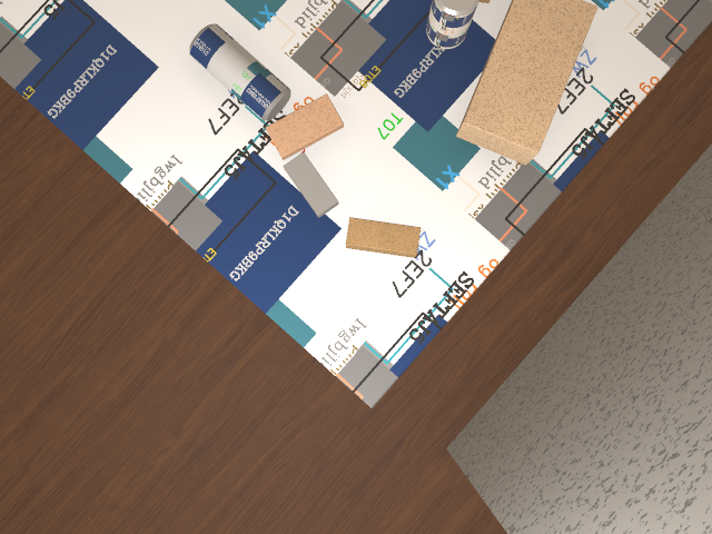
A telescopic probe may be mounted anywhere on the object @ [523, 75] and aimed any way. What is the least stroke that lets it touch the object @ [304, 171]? Approximately 176 mm
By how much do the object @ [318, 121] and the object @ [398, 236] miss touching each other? Approximately 113 mm
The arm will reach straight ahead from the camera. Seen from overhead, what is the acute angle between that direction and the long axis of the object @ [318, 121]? Approximately 62°
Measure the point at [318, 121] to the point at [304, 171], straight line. Approximately 68 mm
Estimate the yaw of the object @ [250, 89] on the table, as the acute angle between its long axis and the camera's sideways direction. Approximately 42°
